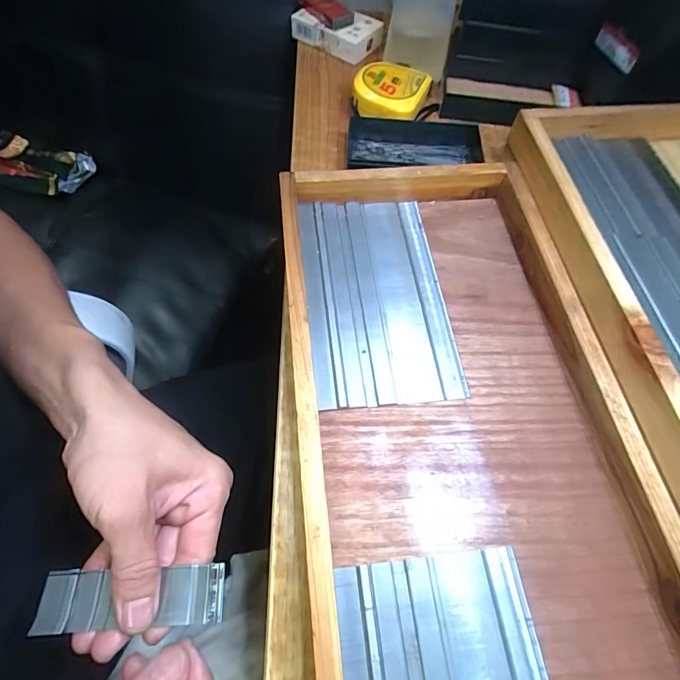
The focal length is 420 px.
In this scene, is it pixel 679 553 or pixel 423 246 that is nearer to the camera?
pixel 679 553

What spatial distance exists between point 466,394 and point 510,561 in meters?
0.100

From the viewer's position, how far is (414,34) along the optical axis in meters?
0.417

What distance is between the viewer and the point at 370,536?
0.238 metres

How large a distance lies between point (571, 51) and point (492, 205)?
229 millimetres

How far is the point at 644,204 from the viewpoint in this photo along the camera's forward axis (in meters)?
0.322

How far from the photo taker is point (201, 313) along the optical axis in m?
0.737

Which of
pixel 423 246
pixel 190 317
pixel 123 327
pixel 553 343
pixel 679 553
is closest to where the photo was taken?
pixel 679 553

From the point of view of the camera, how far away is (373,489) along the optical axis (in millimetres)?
250

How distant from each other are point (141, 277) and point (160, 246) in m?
0.081

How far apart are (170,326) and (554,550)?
65.2 centimetres

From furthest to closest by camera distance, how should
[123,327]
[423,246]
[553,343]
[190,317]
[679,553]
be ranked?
[190,317], [123,327], [423,246], [553,343], [679,553]

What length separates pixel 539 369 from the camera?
294mm

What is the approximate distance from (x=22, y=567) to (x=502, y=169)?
0.461 metres

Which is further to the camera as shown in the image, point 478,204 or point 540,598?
point 478,204

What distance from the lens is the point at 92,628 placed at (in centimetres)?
22.6

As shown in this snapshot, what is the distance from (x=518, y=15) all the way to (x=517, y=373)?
37.8 centimetres

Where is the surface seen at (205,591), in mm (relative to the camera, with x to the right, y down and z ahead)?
(-74, 139, 230)

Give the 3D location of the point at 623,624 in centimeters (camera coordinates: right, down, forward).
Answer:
(15.1, 15.2, 22.3)

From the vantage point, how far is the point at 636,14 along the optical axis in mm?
346

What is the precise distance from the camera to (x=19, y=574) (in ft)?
0.909

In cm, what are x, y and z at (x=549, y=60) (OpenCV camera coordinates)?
(22.6, -30.2, 45.0)

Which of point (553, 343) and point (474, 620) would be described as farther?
point (553, 343)
